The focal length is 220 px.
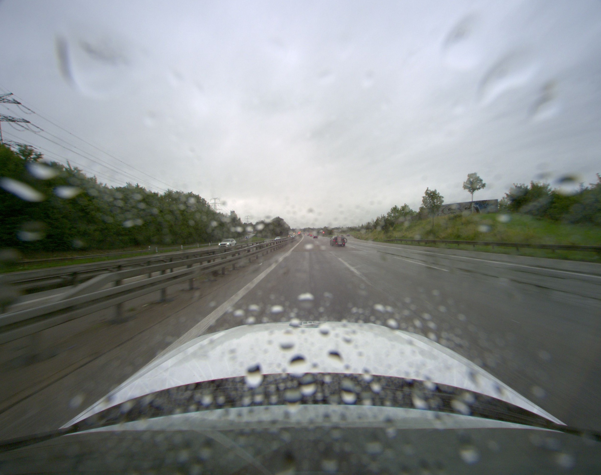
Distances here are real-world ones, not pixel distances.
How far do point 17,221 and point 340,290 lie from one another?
107ft

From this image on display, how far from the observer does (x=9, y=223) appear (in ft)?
69.2

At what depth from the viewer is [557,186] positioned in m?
30.1

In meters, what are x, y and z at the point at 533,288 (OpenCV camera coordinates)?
(5.87, 1.32, 5.76)

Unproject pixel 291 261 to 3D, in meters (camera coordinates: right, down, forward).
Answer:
(-0.76, 1.41, 12.73)

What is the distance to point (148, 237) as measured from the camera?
42749 mm

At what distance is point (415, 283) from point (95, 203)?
131ft

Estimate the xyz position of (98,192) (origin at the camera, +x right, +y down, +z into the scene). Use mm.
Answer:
(-29849, -6206, 32611)

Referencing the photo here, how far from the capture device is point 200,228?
237ft

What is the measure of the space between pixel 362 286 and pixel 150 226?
163ft

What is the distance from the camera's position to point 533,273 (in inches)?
311

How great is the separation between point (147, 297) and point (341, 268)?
6770mm

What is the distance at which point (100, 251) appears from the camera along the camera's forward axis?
31.0 meters

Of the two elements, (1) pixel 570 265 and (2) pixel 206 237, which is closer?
(1) pixel 570 265

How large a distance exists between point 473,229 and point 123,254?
47411mm

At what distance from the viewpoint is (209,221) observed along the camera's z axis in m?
76.2

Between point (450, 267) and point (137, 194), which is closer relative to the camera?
point (450, 267)

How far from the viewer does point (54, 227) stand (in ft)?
82.3

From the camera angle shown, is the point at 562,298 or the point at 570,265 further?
the point at 570,265

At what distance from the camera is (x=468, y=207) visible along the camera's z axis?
37593mm

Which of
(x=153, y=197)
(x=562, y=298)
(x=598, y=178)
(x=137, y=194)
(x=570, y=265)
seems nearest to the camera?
(x=562, y=298)

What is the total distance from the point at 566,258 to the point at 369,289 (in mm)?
13179

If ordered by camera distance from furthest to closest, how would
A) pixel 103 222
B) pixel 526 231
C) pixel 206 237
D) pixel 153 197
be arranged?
pixel 206 237 → pixel 153 197 → pixel 103 222 → pixel 526 231
